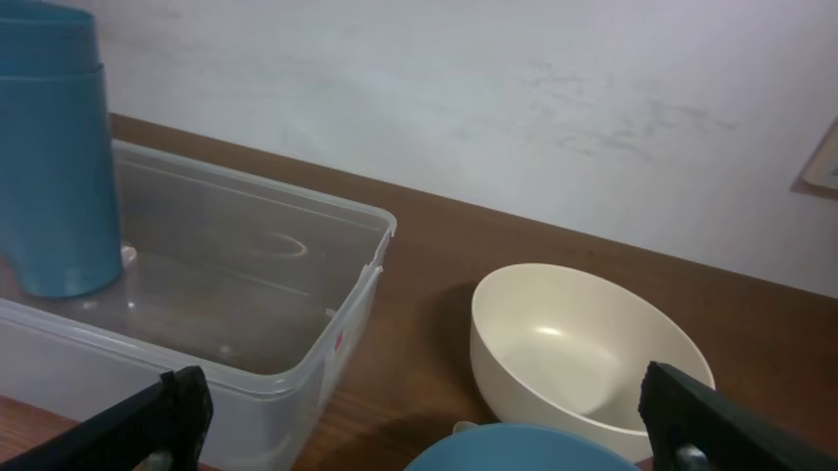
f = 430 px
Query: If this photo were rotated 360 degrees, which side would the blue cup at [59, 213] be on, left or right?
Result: Left
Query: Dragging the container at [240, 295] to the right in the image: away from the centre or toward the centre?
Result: Toward the centre
